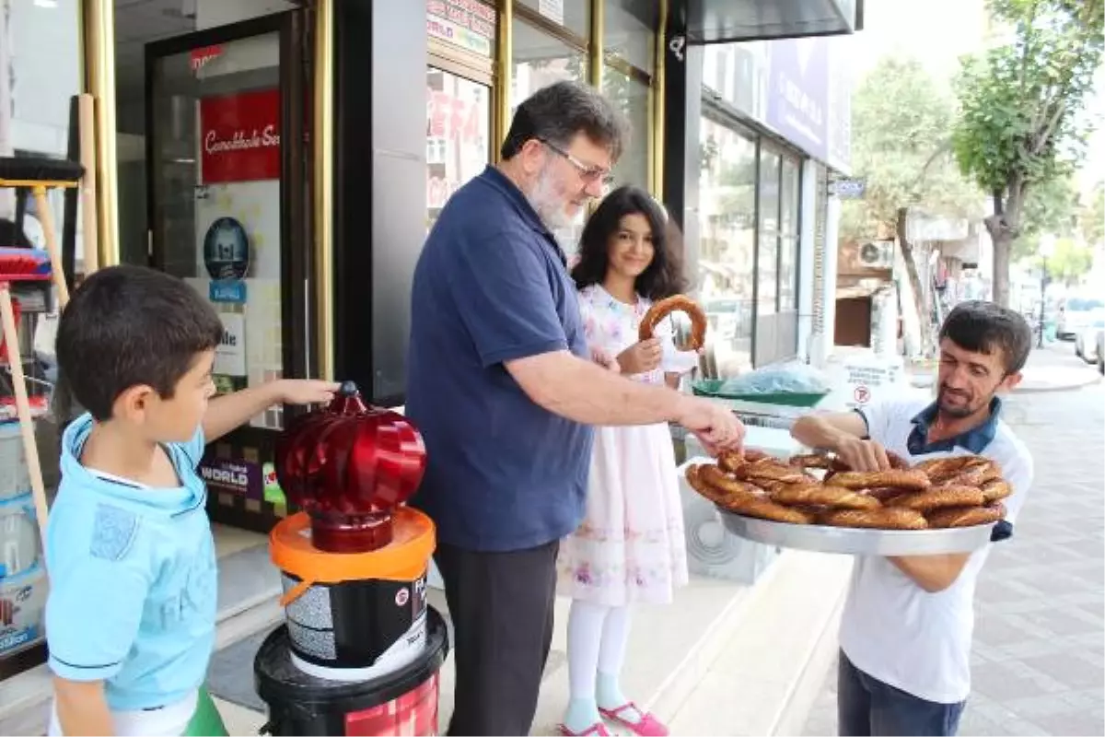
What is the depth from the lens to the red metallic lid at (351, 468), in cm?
158.2
